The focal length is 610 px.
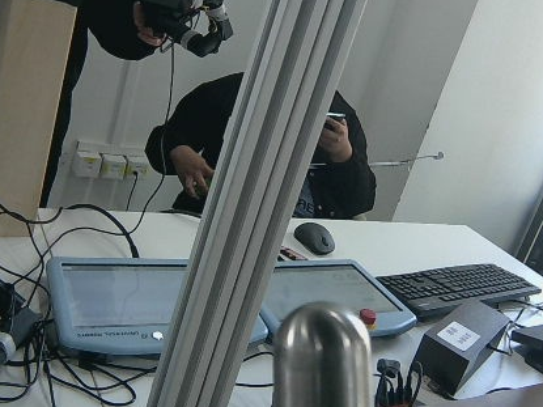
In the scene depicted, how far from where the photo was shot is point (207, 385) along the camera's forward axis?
50.7cm

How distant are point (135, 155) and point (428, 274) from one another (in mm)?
1539

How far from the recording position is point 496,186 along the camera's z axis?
2.700 metres

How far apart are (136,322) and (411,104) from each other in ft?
5.853

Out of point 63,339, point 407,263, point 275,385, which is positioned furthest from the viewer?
point 407,263

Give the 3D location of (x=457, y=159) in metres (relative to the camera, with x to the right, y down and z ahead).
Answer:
(0.768, -0.184, 2.495)

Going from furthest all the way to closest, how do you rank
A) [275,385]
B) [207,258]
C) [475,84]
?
[475,84], [207,258], [275,385]

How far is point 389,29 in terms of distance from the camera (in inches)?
96.02

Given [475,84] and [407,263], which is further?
[475,84]

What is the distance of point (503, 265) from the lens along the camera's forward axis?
5.127 ft

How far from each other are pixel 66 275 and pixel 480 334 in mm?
677

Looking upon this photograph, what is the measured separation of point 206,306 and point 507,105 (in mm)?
2308

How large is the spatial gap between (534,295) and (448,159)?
113.0 centimetres

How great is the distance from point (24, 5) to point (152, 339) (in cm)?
50.8

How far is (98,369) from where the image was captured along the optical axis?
0.799 meters

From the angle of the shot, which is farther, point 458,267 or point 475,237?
point 475,237

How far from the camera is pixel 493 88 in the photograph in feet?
7.894

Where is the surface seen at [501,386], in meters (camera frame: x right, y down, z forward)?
(0.386, 0.307, 1.033)

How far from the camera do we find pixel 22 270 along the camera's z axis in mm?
945

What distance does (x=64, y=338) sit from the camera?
789mm

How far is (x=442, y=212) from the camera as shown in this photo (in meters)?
2.613

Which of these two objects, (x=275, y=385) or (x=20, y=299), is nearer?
(x=275, y=385)

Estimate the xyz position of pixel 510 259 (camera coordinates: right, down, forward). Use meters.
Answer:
(0.641, 0.150, 1.630)
